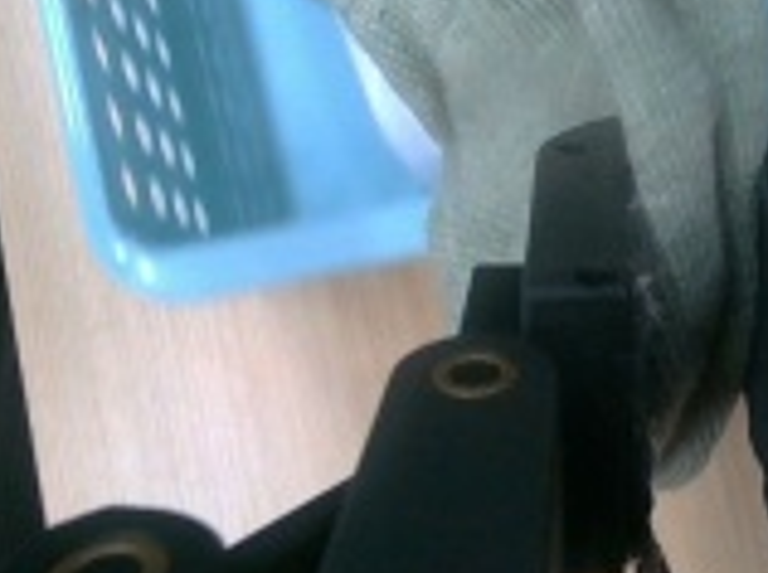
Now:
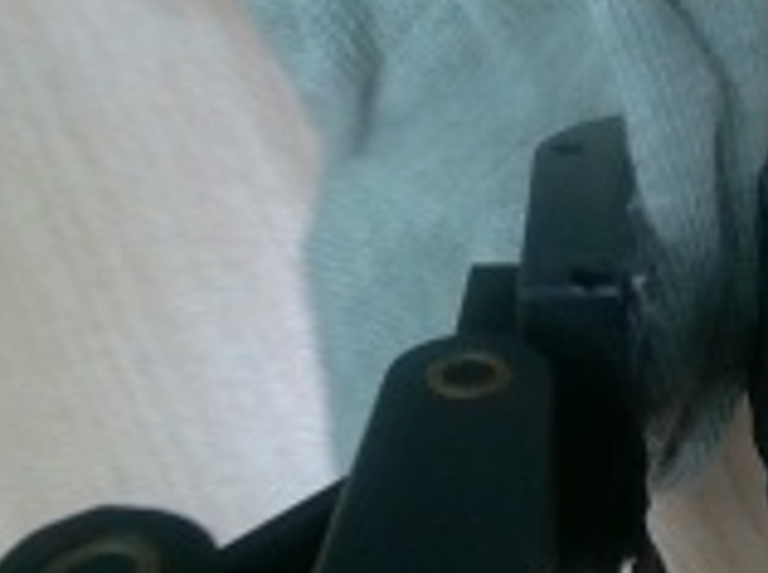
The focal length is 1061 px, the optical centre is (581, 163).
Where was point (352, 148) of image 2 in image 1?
hidden
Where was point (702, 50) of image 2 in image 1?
moved
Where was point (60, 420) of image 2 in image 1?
out of view
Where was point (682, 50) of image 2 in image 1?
moved
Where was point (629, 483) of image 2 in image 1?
on the gripper
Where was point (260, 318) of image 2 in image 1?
out of view
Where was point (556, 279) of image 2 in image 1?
on the gripper
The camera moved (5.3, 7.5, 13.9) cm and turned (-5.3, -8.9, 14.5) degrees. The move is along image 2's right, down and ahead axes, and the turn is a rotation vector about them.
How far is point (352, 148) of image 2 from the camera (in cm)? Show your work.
In image 1: hidden, so can't triangulate
Estimated depth ≈ 12.5 cm
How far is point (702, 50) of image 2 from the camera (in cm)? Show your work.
In image 1: it moved, so can't triangulate
Estimated depth ≈ 10.7 cm
